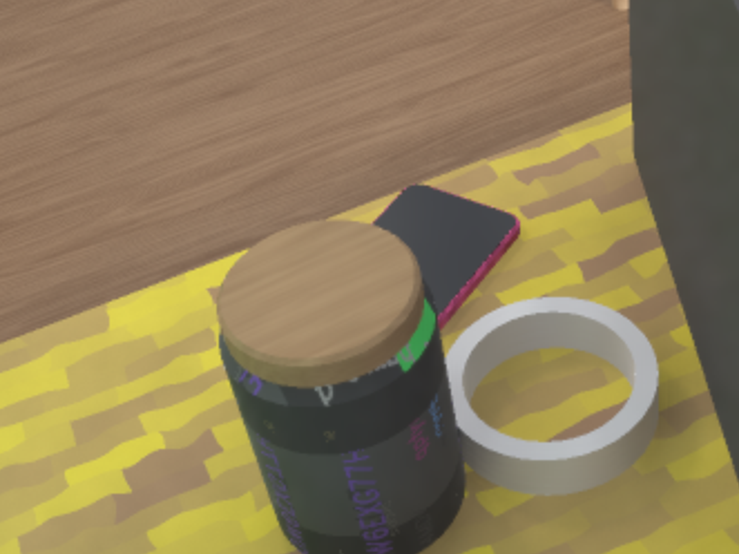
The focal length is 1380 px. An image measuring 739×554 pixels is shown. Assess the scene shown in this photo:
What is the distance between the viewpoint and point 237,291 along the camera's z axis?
517mm

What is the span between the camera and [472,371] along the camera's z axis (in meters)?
0.626

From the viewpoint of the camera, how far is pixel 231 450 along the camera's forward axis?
633 mm

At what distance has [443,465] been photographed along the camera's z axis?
55.2 centimetres

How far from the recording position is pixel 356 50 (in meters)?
1.991

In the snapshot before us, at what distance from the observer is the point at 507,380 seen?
2.084ft
